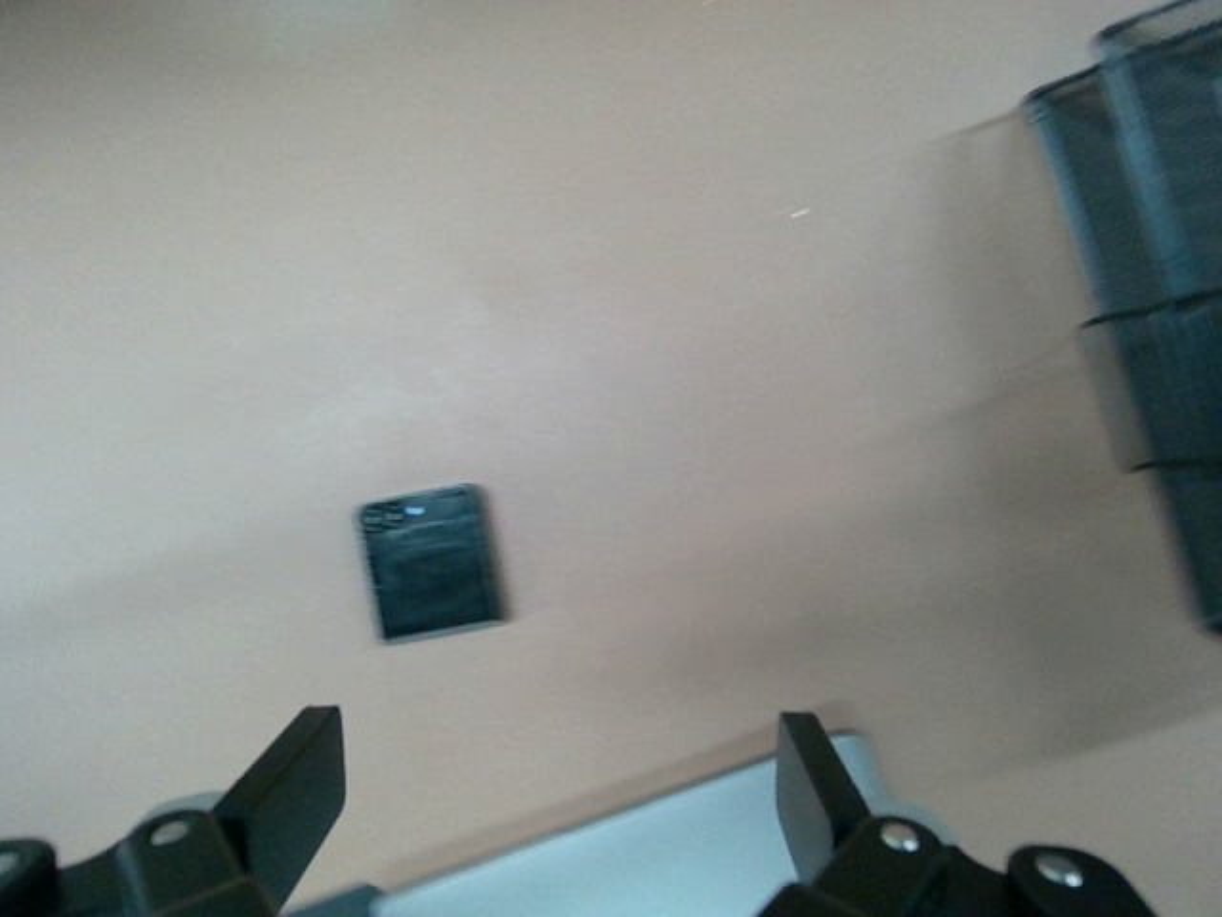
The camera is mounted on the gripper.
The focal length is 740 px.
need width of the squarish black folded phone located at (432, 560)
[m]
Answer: 0.079 metres.
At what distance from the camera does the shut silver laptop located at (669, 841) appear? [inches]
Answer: 17.1 inches.
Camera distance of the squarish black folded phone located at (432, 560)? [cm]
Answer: 43.8 centimetres.
